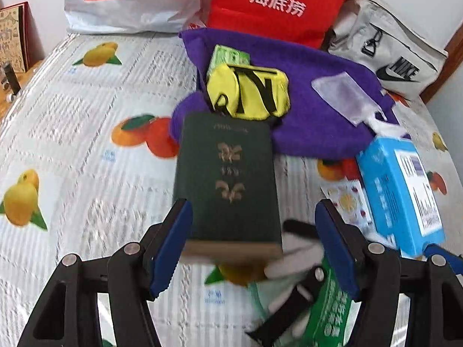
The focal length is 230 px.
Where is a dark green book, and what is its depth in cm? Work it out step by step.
Pixel: (228, 179)
Endpoints: (173, 191), (275, 183)
Apparent size = √((275 - 173)² + (191 - 183)²) = 102 px
Physical size ≈ 7.6 cm
Distance = focal length · physical size / apparent size = 230 · 7.6 / 102 = 17.1 cm
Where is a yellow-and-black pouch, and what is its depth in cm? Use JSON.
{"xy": [248, 91], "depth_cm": 27.5}
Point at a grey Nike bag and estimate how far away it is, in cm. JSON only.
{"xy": [385, 52], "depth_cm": 40.2}
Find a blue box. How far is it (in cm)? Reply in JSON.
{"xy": [401, 194], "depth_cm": 22.1}
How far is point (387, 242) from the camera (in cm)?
22.7
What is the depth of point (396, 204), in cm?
22.4
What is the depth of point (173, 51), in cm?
32.8
